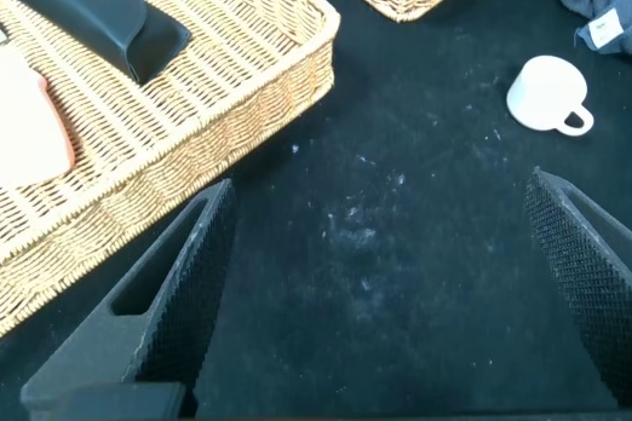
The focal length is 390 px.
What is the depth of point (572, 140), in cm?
34.8
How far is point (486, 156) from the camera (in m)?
0.34
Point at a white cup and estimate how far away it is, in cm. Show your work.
Position in the image: (549, 93)
Edge pixels: (546, 129), (559, 56)
Span in pixels = √((559 − 546)² + (129 − 56)²) = 74 px
True span ≈ 6.3 cm
Distance = focal length × true span / span in pixels = 390 × 6.3 / 74 = 33.2 cm
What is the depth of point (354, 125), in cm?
33.9
